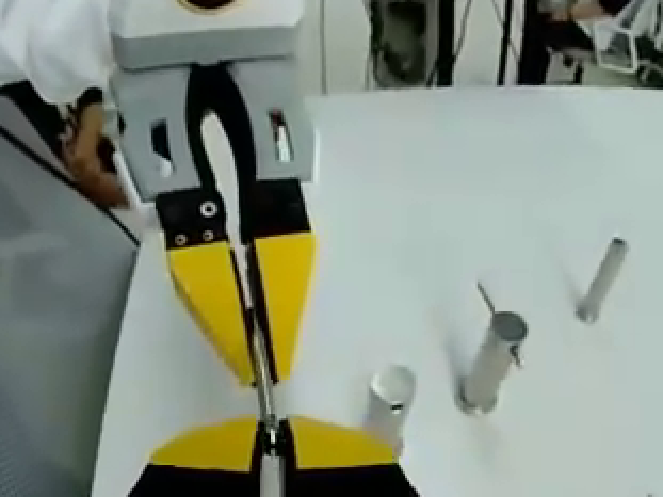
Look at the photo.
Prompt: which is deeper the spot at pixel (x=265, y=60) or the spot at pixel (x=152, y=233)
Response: the spot at pixel (x=152, y=233)

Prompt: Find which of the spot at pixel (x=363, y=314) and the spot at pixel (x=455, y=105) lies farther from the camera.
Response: the spot at pixel (x=455, y=105)

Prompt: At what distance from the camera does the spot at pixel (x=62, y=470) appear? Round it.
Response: 21 cm

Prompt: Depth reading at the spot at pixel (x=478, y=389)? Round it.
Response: 22 cm

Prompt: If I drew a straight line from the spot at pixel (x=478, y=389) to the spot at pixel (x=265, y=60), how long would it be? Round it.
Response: 19 cm

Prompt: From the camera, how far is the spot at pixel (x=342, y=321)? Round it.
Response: 29 cm

